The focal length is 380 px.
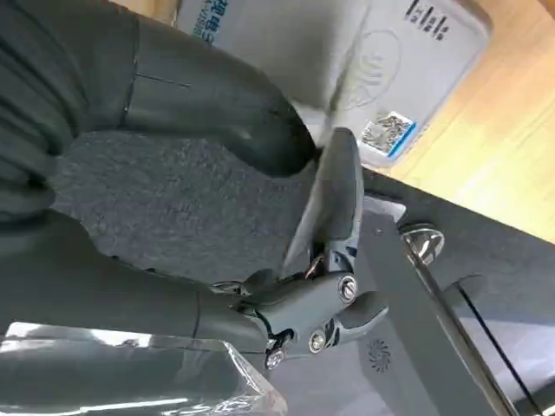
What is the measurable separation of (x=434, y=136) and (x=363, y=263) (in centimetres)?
95.1

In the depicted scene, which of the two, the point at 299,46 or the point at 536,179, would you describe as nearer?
the point at 299,46

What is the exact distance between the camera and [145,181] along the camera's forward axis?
1084mm

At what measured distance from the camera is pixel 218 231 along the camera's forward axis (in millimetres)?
1279

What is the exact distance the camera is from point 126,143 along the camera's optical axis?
1.000 metres

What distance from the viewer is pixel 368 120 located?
17.0cm

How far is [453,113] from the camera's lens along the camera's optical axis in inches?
8.24

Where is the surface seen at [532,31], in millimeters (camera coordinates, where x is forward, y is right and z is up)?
(184, 133, 93)

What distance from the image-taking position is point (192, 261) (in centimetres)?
135.0

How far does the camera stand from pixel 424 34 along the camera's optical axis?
0.146 m

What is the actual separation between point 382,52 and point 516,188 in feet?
0.622

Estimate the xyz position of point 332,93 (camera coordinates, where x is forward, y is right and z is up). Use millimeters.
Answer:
(157, 24, 49)

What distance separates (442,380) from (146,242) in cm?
95.2

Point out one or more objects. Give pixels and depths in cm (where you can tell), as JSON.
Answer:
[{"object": "sensor", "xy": [392, 51], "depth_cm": 14.9}, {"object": "card", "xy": [310, 220]}]

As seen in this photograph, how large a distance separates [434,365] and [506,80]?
91.5cm

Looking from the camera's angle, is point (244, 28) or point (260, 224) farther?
point (260, 224)

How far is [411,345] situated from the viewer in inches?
37.87
